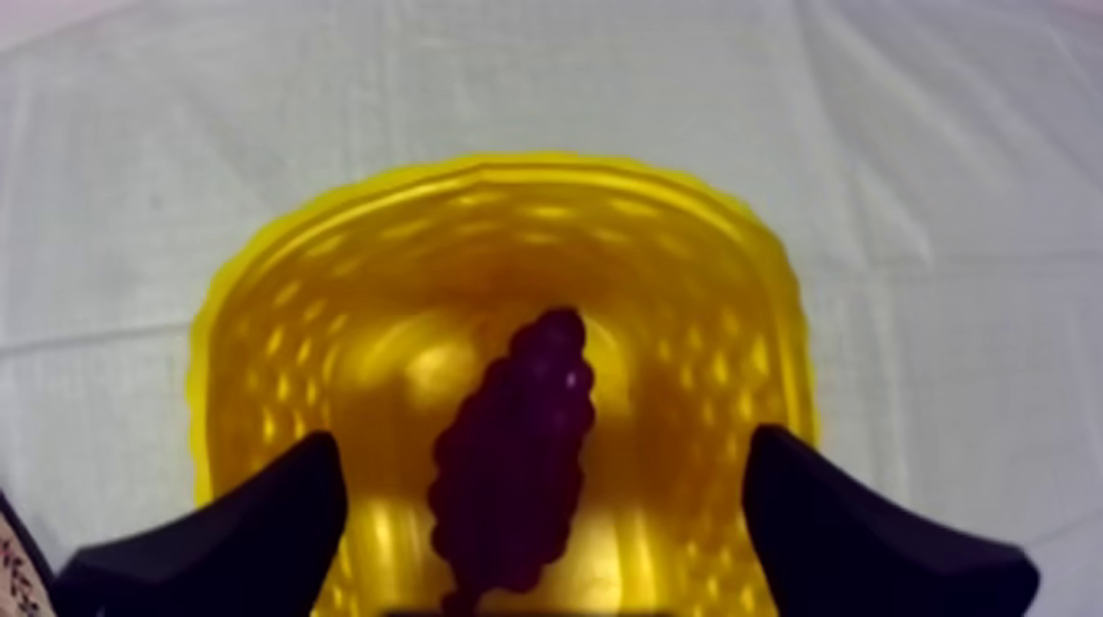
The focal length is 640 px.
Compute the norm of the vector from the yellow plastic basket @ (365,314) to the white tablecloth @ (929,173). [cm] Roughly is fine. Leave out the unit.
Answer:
30
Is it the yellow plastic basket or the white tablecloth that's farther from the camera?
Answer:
white tablecloth
